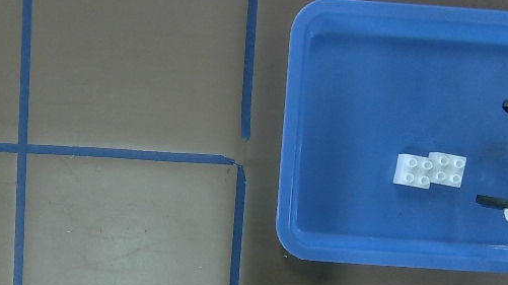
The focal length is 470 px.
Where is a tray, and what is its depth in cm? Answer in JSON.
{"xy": [390, 80], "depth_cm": 50.5}
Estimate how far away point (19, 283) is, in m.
0.524
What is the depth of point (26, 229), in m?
0.520
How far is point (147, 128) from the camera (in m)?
0.511
